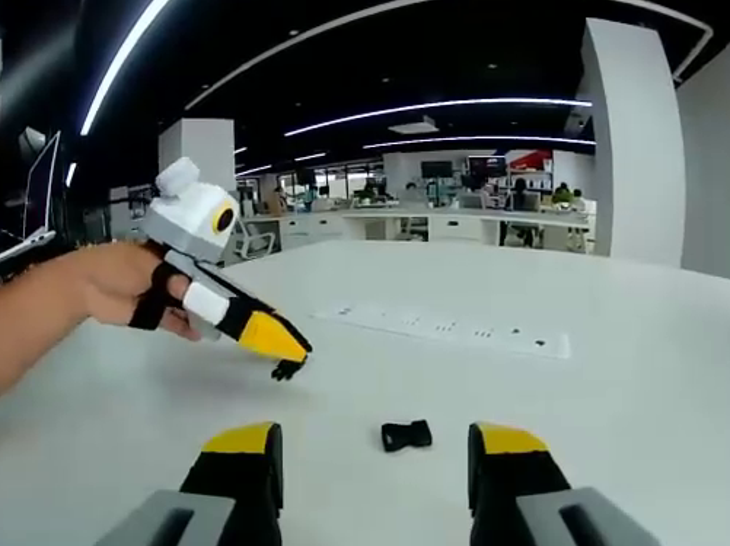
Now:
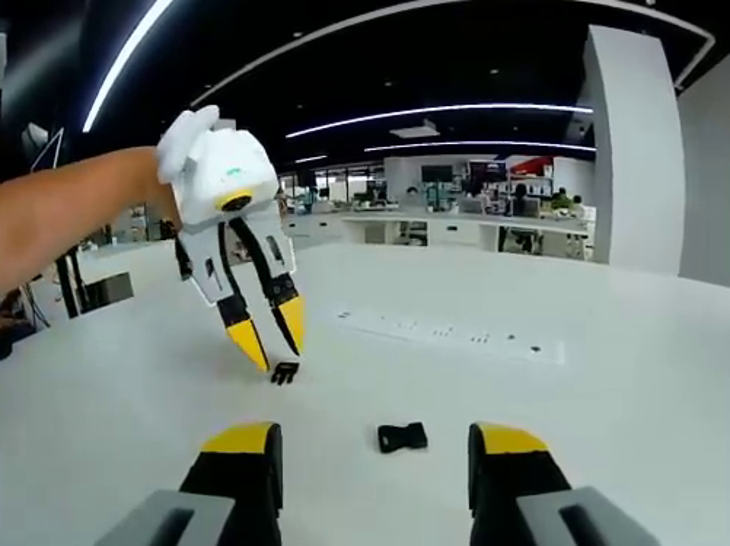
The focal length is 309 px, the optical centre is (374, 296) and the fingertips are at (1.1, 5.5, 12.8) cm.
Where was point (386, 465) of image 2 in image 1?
[389, 464]
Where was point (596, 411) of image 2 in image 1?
[603, 407]
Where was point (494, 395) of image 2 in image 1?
[498, 390]
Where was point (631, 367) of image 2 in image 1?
[638, 361]
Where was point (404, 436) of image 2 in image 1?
[408, 434]
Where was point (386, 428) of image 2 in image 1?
[390, 427]
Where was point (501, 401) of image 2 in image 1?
[505, 396]
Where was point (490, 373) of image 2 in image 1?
[493, 369]
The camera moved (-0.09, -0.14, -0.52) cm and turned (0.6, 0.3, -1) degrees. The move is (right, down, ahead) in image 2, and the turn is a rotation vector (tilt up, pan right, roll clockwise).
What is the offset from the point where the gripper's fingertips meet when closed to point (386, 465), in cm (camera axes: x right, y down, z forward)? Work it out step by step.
Match in image 1: (389, 464)
Lens distortion: too large to triangulate
Depth: about 15.8 cm
Right of the camera: about 0.7 cm
Down from the camera: about 9.7 cm
From the fingertips = (right, down, depth) - fingertips = (0.7, 9.7, 15.8) - (1.1, 5.5, 12.8) = (-0.4, 4.2, 3.0) cm
Would closing now pinch that exact spot? no
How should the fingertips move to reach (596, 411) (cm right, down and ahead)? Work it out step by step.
Match in image 1: (603, 407)
Lens distortion: too large to triangulate
Depth: about 17.4 cm
Right of the camera: about 16.6 cm
Down from the camera: about 8.5 cm
From the fingertips = (right, down, depth) - fingertips = (16.6, 8.5, 17.4) - (1.1, 5.5, 12.8) = (15.5, 3.0, 4.6) cm
Would closing now pinch that exact spot? no
